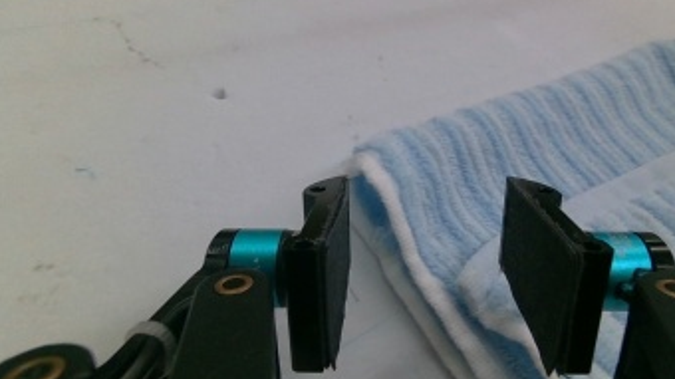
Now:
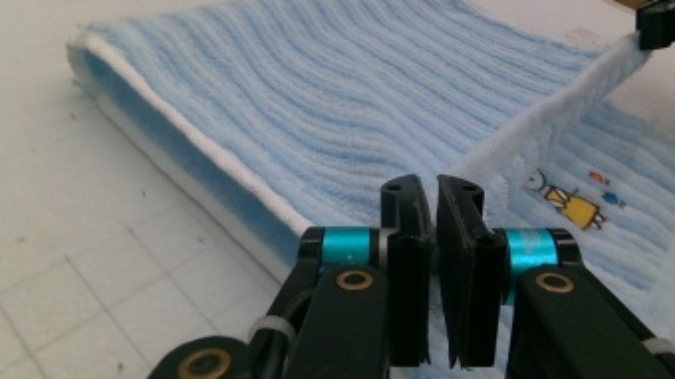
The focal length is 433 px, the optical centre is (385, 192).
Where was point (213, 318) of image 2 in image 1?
out of view
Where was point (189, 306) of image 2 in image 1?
out of view
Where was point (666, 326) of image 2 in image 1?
out of view
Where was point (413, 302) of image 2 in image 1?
on the gripper
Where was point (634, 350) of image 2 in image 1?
on the gripper
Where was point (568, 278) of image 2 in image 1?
on the gripper
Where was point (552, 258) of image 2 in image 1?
on the gripper
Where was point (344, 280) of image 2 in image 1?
on the gripper
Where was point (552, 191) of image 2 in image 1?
out of view
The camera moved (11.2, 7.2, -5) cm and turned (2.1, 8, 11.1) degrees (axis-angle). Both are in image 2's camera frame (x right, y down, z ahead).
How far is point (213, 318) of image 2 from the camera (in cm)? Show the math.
Match in image 1: out of view, so can't triangulate
Depth ≈ 13.7 cm
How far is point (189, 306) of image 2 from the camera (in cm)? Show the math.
Match in image 1: out of view, so can't triangulate
Depth ≈ 13.8 cm
